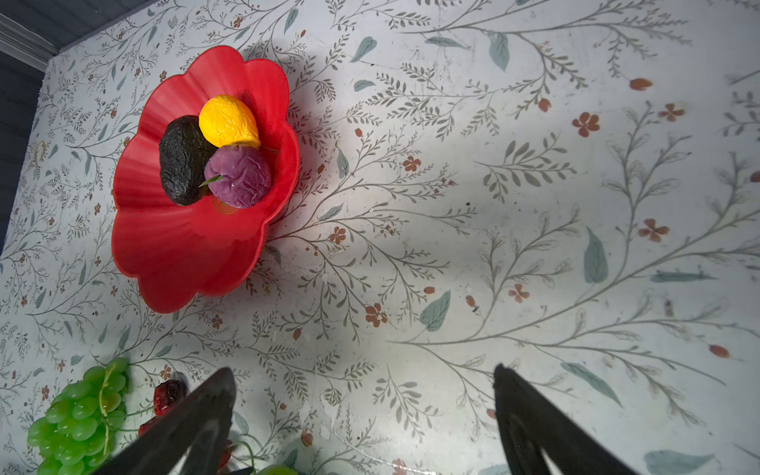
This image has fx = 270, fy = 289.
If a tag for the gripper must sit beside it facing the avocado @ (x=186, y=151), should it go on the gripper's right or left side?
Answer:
left
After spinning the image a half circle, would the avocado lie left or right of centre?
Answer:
right
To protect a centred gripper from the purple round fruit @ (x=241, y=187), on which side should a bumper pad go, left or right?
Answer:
left
